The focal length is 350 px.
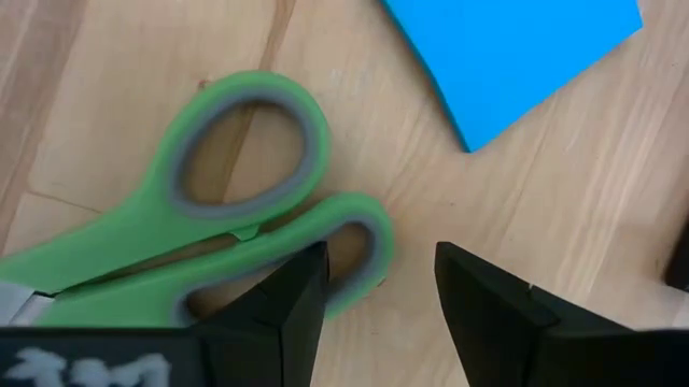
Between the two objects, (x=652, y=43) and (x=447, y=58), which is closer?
(x=447, y=58)

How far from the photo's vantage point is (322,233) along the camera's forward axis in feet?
0.321

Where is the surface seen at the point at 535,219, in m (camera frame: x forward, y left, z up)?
(0.124, -0.068, -0.009)

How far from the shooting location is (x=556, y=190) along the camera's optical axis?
0.409 ft

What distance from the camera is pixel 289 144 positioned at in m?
0.102

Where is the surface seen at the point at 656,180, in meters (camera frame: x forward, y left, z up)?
(0.134, -0.121, 0.006)

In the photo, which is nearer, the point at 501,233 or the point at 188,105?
the point at 188,105

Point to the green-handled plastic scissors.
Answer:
[159,224]

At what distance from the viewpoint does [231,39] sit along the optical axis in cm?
9.5

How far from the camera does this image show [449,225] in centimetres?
11.7

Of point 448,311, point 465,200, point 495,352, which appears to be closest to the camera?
point 495,352

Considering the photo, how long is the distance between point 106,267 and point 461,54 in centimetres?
11.5

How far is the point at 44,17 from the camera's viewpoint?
0.280 feet

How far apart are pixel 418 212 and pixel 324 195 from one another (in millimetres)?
32

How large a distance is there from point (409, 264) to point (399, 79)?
2.36 inches

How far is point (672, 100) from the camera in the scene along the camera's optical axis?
0.430 feet

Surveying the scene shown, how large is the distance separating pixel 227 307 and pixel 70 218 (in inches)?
2.38

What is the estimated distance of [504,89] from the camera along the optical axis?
11.0 centimetres
